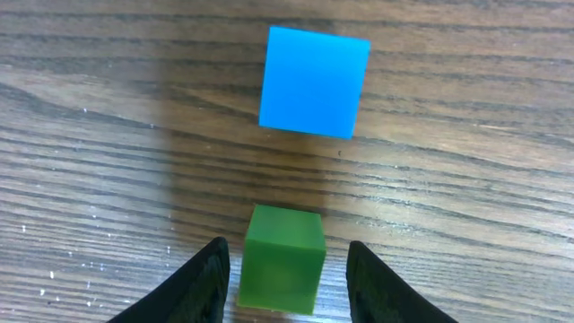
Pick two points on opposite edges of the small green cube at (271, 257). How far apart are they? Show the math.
Actual size ≈ 2.5 cm
Endpoints: (243, 254), (323, 265)
Size in pixels = √((323 - 243)² + (265 - 254)²) = 81 px
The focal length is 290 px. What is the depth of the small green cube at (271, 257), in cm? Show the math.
Distance from the camera = focal length · actual size / size in pixels = 290 · 2.5 / 81 = 9.0 cm
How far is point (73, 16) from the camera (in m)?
0.10
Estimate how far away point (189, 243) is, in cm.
12.2
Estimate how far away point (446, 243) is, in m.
0.12
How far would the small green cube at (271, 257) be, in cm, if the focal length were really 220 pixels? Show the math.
Distance from the camera = focal length · actual size / size in pixels = 220 · 2.5 / 81 = 6.8 cm
